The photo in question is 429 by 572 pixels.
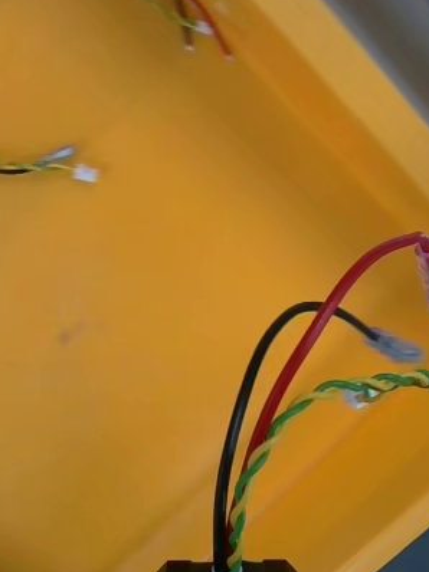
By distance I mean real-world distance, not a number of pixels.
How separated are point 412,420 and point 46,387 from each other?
0.18 m

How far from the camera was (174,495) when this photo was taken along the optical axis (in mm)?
298

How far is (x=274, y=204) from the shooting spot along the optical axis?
0.26 m

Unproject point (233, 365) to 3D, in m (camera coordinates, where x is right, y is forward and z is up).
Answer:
(0.010, 0.279, -0.040)

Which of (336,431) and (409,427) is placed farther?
(336,431)

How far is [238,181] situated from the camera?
0.833 ft

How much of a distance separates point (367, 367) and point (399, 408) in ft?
0.09

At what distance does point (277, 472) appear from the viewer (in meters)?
0.30

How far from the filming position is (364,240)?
26.7cm

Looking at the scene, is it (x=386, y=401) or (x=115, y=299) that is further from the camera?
(x=386, y=401)

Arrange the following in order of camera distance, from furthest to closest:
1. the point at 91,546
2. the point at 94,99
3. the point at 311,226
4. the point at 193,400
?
the point at 91,546 → the point at 193,400 → the point at 311,226 → the point at 94,99

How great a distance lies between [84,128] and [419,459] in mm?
206

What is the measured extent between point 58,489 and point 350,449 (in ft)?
0.50

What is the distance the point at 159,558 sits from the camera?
12.20 inches

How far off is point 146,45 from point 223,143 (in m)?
0.05

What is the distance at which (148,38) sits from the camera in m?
0.23

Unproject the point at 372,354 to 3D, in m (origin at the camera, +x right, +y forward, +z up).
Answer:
(0.080, 0.284, -0.035)

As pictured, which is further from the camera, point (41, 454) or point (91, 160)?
point (41, 454)

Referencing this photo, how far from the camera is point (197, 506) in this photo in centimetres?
30.2

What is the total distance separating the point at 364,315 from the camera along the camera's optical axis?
0.28 metres

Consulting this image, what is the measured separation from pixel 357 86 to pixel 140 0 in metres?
0.10

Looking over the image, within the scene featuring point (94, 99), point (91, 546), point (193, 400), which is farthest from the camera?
point (91, 546)

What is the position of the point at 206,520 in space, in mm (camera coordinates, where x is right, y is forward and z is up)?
(-4, 305, -128)
